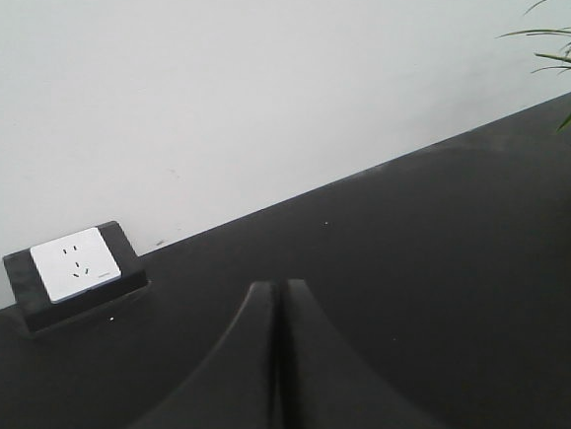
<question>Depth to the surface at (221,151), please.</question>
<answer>76.0 centimetres</answer>
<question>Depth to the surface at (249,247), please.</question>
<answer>71.7 centimetres</answer>
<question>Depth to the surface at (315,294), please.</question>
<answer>59.1 centimetres</answer>
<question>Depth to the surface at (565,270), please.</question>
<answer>58.8 centimetres</answer>
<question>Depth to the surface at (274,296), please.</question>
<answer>10.6 centimetres</answer>
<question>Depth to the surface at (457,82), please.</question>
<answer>108.0 centimetres</answer>
